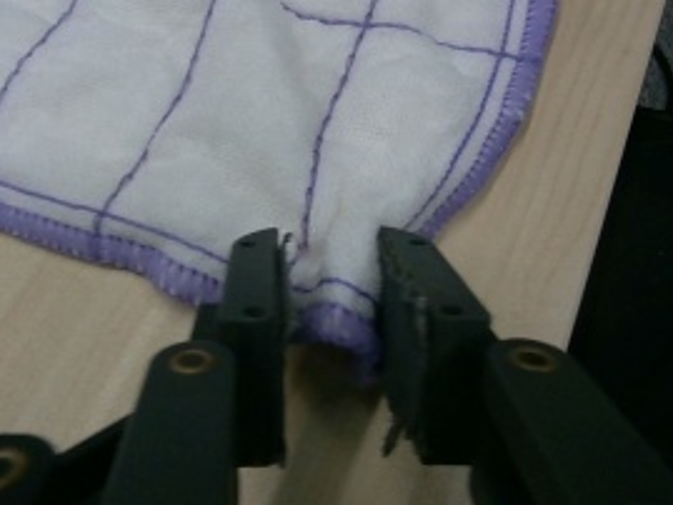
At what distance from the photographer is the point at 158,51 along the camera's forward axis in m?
0.136

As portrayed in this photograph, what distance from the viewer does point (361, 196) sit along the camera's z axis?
10.4 centimetres

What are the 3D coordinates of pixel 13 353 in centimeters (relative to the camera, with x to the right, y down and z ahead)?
(-6.7, 2.1, 10.8)

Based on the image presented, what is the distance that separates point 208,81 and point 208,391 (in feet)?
0.276

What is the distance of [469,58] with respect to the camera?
0.129m

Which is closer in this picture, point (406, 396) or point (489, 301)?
point (406, 396)

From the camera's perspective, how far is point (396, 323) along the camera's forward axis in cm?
8.4

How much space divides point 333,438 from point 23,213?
8.6cm

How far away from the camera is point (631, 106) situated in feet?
0.449

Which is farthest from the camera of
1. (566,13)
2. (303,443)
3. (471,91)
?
(566,13)

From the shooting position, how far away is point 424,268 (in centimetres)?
8.6

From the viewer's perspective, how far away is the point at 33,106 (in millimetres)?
132

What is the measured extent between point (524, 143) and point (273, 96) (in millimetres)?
60

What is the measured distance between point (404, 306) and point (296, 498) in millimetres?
45

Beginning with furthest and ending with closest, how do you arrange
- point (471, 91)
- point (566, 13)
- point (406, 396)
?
point (566, 13)
point (471, 91)
point (406, 396)

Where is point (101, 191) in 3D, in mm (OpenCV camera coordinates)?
(-55, -14, 122)

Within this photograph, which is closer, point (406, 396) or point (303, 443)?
point (406, 396)

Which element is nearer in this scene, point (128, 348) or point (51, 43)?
point (128, 348)

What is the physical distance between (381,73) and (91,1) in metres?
0.089

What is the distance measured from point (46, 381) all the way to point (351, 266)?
0.067 metres

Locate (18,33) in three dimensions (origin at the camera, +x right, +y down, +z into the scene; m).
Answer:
(-0.088, -0.061, 0.141)

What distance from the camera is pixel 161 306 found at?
0.370 ft

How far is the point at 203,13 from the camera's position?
0.138 m
